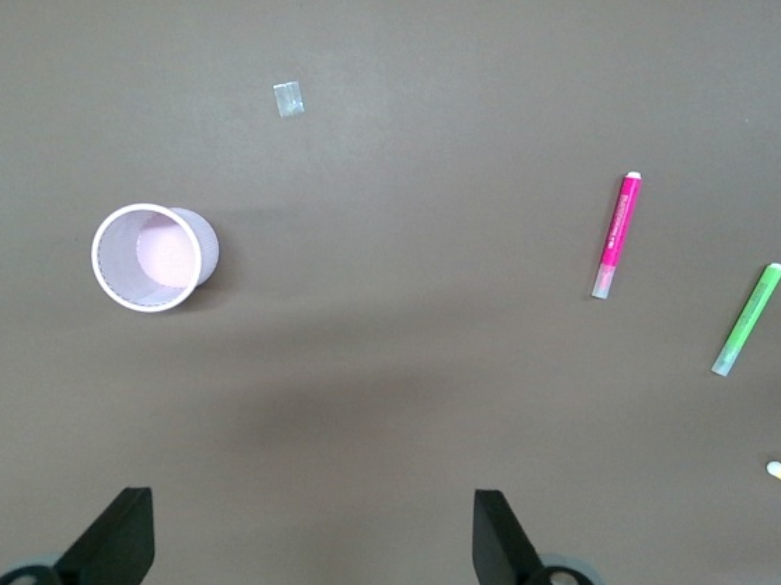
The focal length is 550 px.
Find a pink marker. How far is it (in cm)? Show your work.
Position in the image: (630, 188)
Edge pixels: (599, 298), (634, 172)
Apparent size = √((634 - 599)² + (298 - 172)²) = 131 px
Physical size ≈ 13.1 cm
Distance from the camera = focal length · physical size / apparent size = 550 · 13.1 / 131 = 55.0 cm
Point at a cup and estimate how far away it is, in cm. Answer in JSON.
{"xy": [156, 251], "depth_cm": 53.6}
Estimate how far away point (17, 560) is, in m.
0.596
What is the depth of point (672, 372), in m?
0.593
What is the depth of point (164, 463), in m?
0.583
